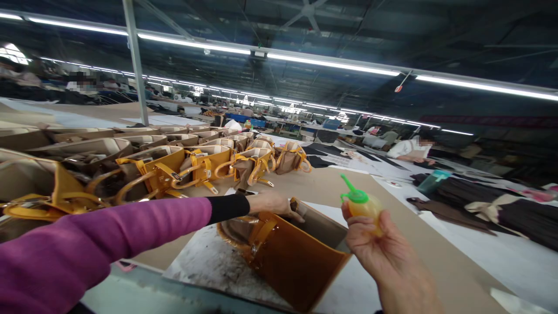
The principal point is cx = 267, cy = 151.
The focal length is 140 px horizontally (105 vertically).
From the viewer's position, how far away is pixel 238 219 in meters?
0.295

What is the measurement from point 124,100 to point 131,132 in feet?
7.545

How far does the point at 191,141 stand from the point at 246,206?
0.601 meters

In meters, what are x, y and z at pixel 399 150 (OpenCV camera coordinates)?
(2.061, -0.024, 2.115)

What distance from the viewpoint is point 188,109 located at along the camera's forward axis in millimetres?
4954

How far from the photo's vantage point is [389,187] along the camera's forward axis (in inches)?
35.70

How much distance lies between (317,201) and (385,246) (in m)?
0.328

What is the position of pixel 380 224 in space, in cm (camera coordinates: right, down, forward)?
(16.9, 14.7, 20.3)

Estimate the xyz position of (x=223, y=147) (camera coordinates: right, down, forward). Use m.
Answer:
(-0.205, -0.026, 0.625)

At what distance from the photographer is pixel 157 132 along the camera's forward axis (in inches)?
27.37

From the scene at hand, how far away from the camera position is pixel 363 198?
0.689ft

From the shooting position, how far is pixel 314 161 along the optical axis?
108.9 centimetres

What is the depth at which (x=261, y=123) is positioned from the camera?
419.8cm

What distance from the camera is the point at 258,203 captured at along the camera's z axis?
244mm

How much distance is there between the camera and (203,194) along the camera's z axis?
0.512m
